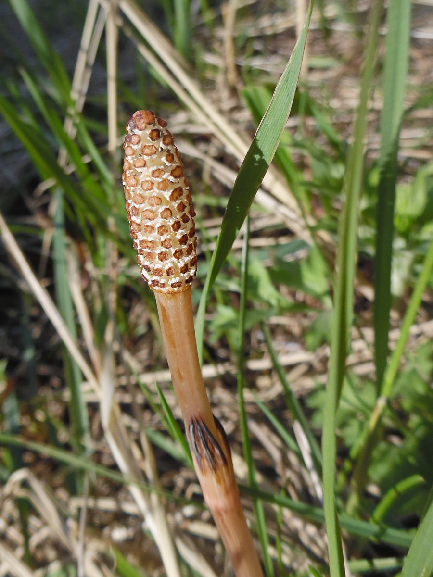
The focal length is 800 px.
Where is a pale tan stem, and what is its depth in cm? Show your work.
Position in the image: (184, 356)
Opposite edges: (170, 294), (212, 433)
Size in pixels = sqrt((212 - 170)^2 + (433 - 294)^2) = 145 px
Real size ≈ 1.9 cm
Depth = focal length * real size / size in pixels = 800 * 1.9 / 145 = 10.5 cm
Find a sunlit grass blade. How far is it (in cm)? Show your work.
Position in the image: (69, 320)
Opposite edges: (55, 191), (78, 484)
Size in pixels = sqrt((78 - 55)^2 + (484 - 191)^2) = 294 px
Real size ≈ 7.2 cm
Depth = focal length * real size / size in pixels = 800 * 7.2 / 294 = 19.6 cm
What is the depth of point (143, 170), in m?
0.09
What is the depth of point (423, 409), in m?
0.15
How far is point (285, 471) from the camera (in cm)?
17.2
